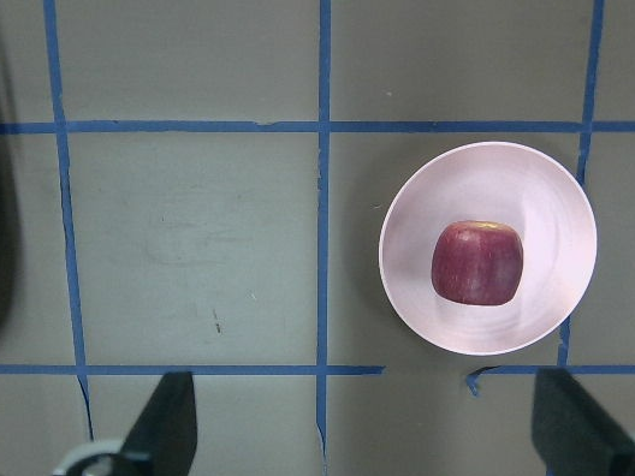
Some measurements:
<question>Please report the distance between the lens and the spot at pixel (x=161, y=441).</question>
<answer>4.5 inches</answer>
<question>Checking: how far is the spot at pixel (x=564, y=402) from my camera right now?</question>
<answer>4.9 inches</answer>
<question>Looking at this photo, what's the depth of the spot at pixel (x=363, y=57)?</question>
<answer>19.4 inches</answer>
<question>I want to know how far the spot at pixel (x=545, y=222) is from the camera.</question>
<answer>20.2 inches</answer>
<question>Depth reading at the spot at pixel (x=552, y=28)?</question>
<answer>19.2 inches</answer>
